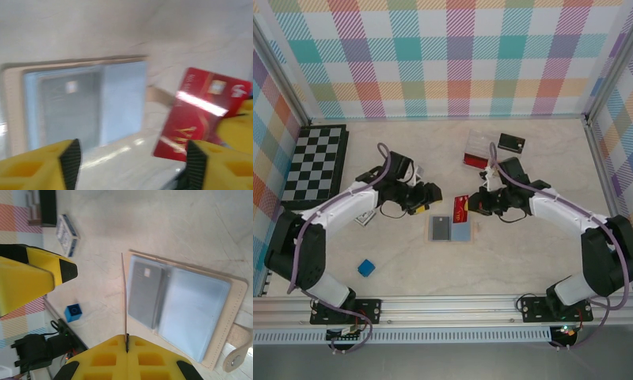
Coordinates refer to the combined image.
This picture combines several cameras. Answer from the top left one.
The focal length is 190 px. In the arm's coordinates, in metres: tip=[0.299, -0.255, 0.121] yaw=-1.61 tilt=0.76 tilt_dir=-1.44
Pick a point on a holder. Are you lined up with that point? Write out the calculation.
Holder: pixel (76, 101)
Where the gripper would land if it went straight down: (52, 91)
Error right in the image ≈ 0.020 m
Error up in the image ≈ -0.016 m
Image right, in the arm's axes = (cos(yaw), sin(yaw)) = (cos(-1.61), sin(-1.61)) = (-0.039, -0.999)
Image up, in the arm's axes = (-sin(yaw), cos(yaw)) = (0.999, -0.039)
Move = error right × image right + error up × image up = 0.020 × (-0.039, -0.999) + (-0.016) × (0.999, -0.039) = (-0.017, -0.019) m
New position = tip + move = (0.299, -0.255) + (-0.017, -0.019) = (0.282, -0.274) m
Distance to move = √((-0.017)² + (-0.019)²) = 0.025 m
Lined up (within 0.02 m)? 0.025 ≥ 0.02, so no
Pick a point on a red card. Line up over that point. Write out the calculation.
Red card: pixel (200, 113)
Where the gripper would land if it went straight down: (52, 91)
Error right in the image ≈ 0.076 m
Error up in the image ≈ -0.012 m
Image right, in the arm's axes = (cos(yaw), sin(yaw)) = (cos(-1.61), sin(-1.61)) = (-0.039, -0.999)
Image up, in the arm's axes = (-sin(yaw), cos(yaw)) = (0.999, -0.039)
Move = error right × image right + error up × image up = 0.076 × (-0.039, -0.999) + (-0.012) × (0.999, -0.039) = (-0.015, -0.075) m
New position = tip + move = (0.299, -0.255) + (-0.015, -0.075) = (0.284, -0.330) m
Distance to move = √((-0.015)² + (-0.075)²) = 0.076 m
Already lined up (within 0.02 m)? 0.076 ≥ 0.02, so no
